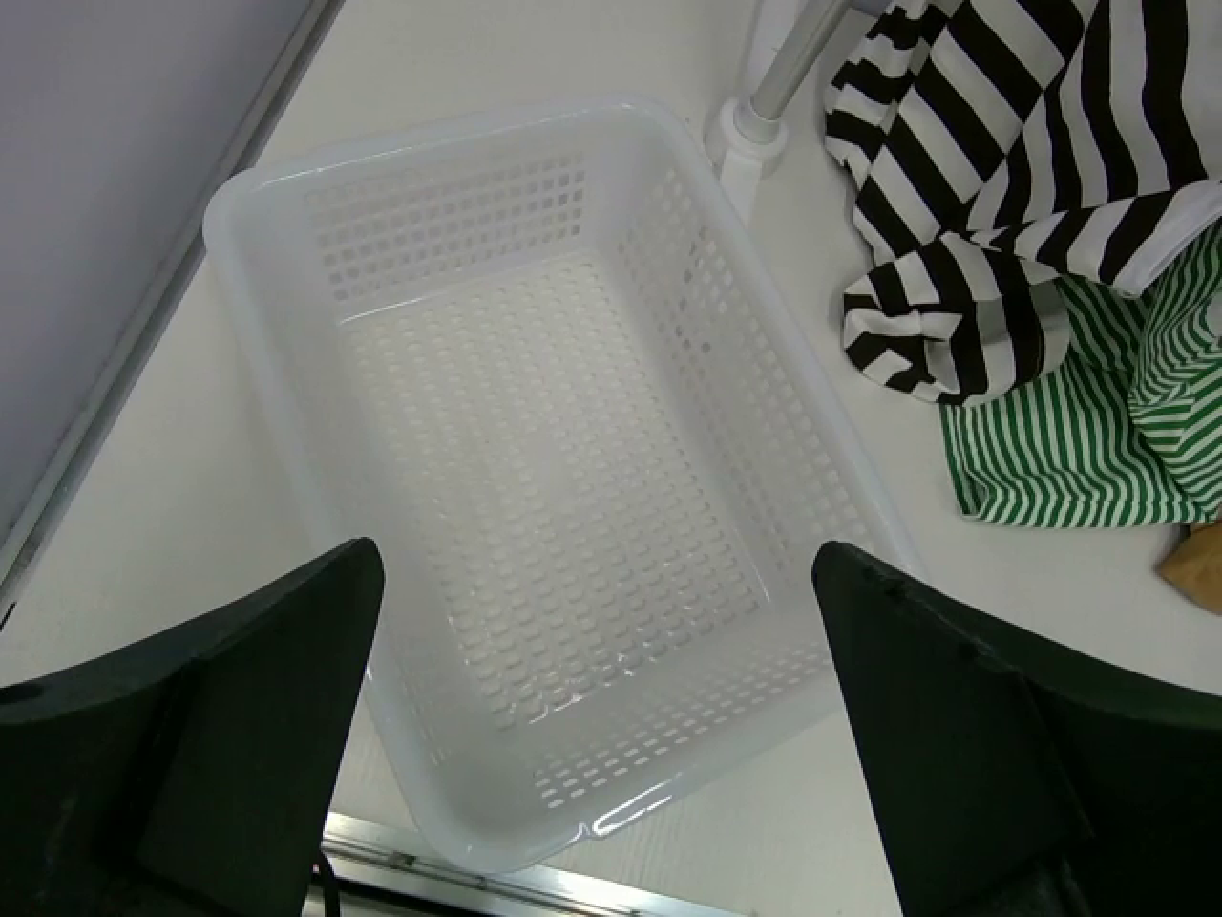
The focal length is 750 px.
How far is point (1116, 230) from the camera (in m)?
0.379
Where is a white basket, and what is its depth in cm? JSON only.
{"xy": [537, 371], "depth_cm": 47.5}
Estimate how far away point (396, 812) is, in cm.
38.3
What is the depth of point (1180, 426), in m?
0.456
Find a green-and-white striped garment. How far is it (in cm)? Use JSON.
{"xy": [1110, 440], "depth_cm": 49.2}
